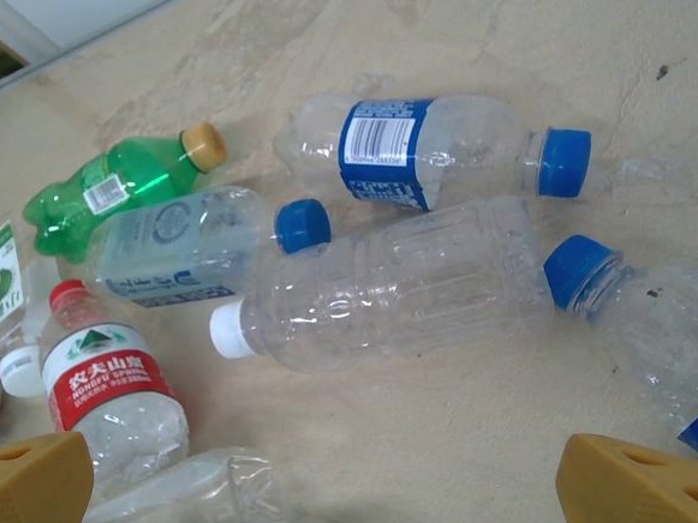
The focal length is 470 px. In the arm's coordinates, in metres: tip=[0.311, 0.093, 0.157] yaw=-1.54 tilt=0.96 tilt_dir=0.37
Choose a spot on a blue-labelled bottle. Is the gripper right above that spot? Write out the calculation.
Blue-labelled bottle: at (648, 312)
Spot straight below the gripper: (461, 479)
Error right in the picture ≈ 0.078 m
Error up in the picture ≈ 0.051 m
Picture right, in the arm's axes = (cos(yaw), sin(yaw)) = (cos(-1.54), sin(-1.54)) = (0.031, -1.000)
Picture up, in the arm's axes = (-sin(yaw), cos(yaw)) = (1.000, 0.031)
Move = error right * picture right + error up * picture up = 0.078 * (0.031, -1.000) + 0.051 * (1.000, 0.031) = (0.053, -0.076) m
Target = tip + move = (0.311, 0.093) + (0.053, -0.076) = (0.364, 0.017) m
Length of the move = sqrt(0.053^2 + (-0.076)^2) = 0.093 m
Lined up (within 0.02 m)? 0.093 >= 0.02, so no
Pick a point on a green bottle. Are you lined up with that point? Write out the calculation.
Green bottle: at (143, 170)
Spot straight below the gripper: (461, 479)
Error right in the picture ≈ -0.178 m
Error up in the picture ≈ 0.192 m
Picture right, in the arm's axes = (cos(yaw), sin(yaw)) = (cos(-1.54), sin(-1.54)) = (0.031, -1.000)
Picture up, in the arm's axes = (-sin(yaw), cos(yaw)) = (1.000, 0.031)
Move = error right * picture right + error up * picture up = -0.178 * (0.031, -1.000) + 0.192 * (1.000, 0.031) = (0.186, 0.184) m
Target = tip + move = (0.311, 0.093) + (0.186, 0.184) = (0.497, 0.277) m
Length of the move = sqrt(0.186^2 + 0.184^2) = 0.262 m
Lined up (within 0.02 m)? 0.262 >= 0.02, so no
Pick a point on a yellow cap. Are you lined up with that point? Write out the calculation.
Yellow cap: at (201, 140)
Spot straight below the gripper: (461, 479)
Error right in the picture ≈ -0.139 m
Error up in the picture ≈ 0.208 m
Picture right, in the arm's axes = (cos(yaw), sin(yaw)) = (cos(-1.54), sin(-1.54)) = (0.031, -1.000)
Picture up, in the arm's axes = (-sin(yaw), cos(yaw)) = (1.000, 0.031)
Move = error right * picture right + error up * picture up = -0.139 * (0.031, -1.000) + 0.208 * (1.000, 0.031) = (0.204, 0.145) m
Target = tip + move = (0.311, 0.093) + (0.204, 0.145) = (0.515, 0.238) m
Length of the move = sqrt(0.204^2 + 0.145^2) = 0.250 m
Lined up (within 0.02 m)? 0.250 >= 0.02, so no
